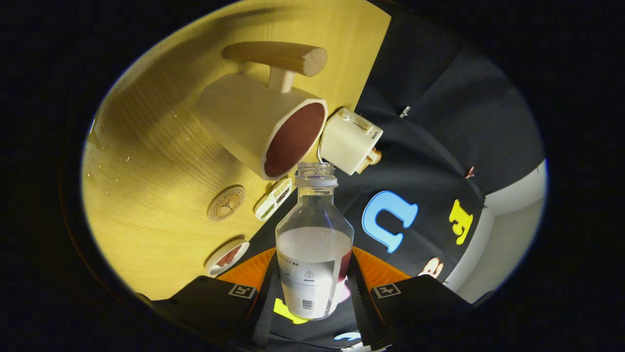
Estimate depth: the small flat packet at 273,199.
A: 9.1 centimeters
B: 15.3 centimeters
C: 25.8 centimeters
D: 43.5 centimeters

D

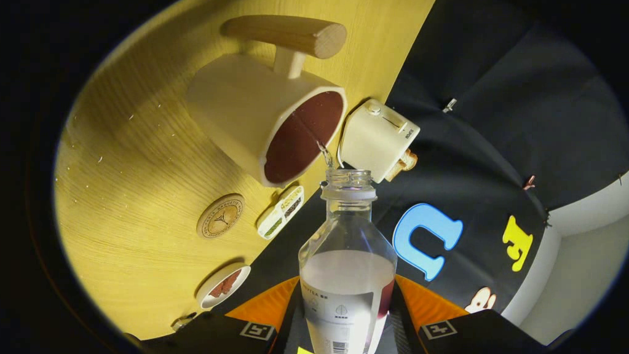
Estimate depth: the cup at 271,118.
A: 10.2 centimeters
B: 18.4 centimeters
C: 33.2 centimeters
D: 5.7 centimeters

A

